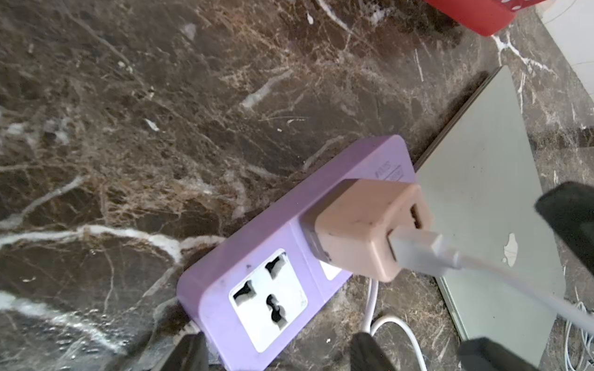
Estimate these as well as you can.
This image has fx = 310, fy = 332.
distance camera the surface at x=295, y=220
around 160 mm
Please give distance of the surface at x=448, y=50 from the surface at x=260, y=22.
around 206 mm
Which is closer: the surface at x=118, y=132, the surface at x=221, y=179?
the surface at x=118, y=132
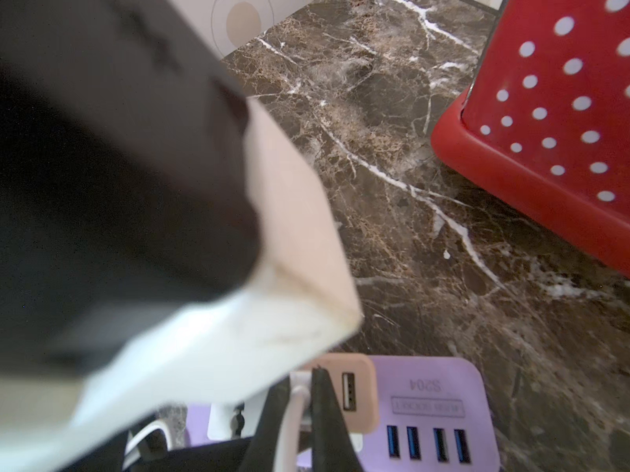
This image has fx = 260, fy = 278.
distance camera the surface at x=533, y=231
around 195 mm
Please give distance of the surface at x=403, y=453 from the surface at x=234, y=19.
around 513 mm
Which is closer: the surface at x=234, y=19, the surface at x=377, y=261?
the surface at x=377, y=261
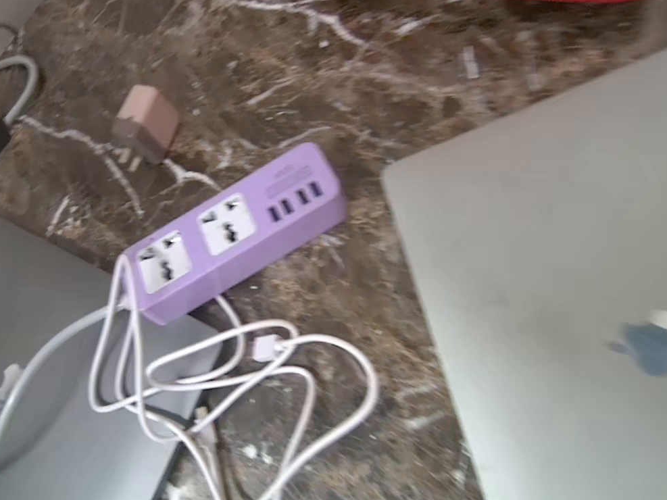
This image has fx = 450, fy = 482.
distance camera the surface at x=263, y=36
around 407 mm
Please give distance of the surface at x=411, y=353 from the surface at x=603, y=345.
around 102 mm
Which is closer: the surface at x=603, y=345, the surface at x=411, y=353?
the surface at x=603, y=345
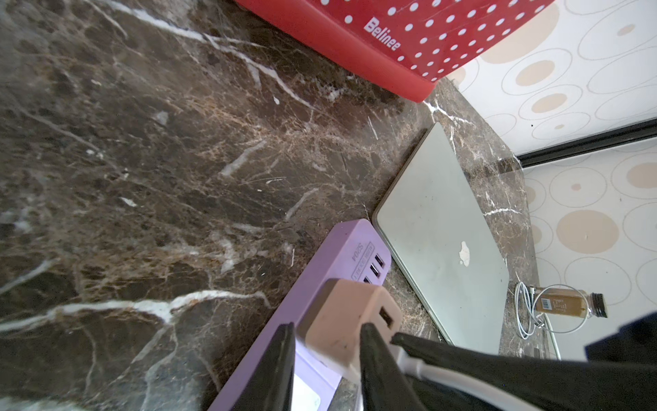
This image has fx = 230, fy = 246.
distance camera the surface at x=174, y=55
around 147 mm
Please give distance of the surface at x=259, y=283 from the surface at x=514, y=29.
around 310 mm
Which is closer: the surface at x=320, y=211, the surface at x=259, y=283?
the surface at x=259, y=283
